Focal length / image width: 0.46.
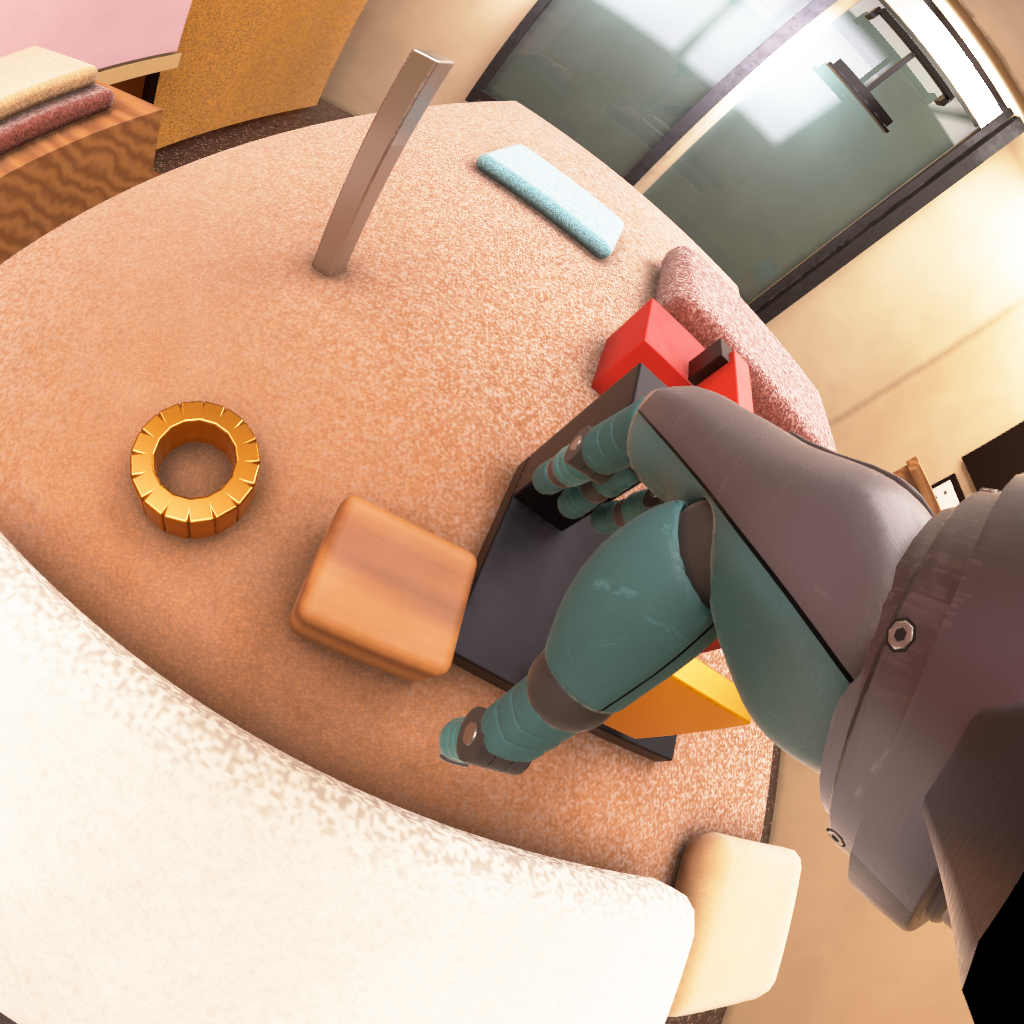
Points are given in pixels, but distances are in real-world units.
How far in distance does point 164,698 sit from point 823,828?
219.3 cm

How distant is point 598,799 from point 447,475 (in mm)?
276

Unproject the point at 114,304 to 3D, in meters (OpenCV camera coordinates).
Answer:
(-0.303, -0.158, 0.248)

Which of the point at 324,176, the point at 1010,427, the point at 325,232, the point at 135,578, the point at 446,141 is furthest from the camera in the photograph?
the point at 1010,427

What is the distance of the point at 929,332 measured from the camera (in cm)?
190.8

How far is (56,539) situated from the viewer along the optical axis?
184mm

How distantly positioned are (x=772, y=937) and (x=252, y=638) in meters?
0.522

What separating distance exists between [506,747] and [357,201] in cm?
38.6

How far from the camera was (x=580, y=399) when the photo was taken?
1.640 ft

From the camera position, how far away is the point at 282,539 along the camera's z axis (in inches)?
10.63

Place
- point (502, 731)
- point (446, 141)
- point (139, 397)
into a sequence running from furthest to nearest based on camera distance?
point (446, 141), point (139, 397), point (502, 731)

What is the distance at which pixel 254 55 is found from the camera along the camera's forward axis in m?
1.139

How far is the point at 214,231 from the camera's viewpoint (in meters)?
0.323

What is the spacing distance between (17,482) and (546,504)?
0.371m

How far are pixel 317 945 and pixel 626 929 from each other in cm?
17.4

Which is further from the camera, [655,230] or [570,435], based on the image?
[655,230]

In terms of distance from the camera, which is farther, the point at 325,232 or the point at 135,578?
the point at 325,232

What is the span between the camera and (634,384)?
0.278 m

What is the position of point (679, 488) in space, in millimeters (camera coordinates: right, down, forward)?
(34, -5, 92)

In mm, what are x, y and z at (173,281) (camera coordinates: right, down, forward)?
(-274, -186, 284)

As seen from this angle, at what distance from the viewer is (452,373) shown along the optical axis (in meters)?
0.409

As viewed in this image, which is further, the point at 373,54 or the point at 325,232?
the point at 373,54

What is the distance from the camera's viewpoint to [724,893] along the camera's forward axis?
0.272m
